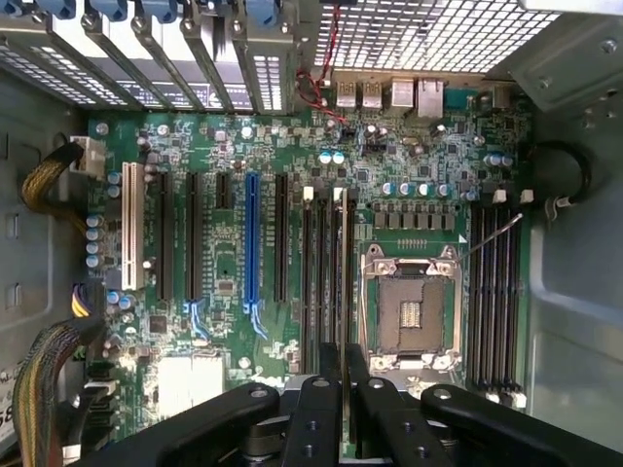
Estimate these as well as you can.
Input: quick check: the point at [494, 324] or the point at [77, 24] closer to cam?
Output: The point at [77, 24].
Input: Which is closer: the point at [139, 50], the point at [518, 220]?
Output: The point at [139, 50].
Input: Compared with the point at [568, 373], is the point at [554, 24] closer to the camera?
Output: Yes.
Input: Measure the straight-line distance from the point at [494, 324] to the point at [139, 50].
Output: 28.7 centimetres.
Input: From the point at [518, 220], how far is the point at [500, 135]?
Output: 6.5 centimetres.
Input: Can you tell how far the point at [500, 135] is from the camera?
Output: 28.4 centimetres.
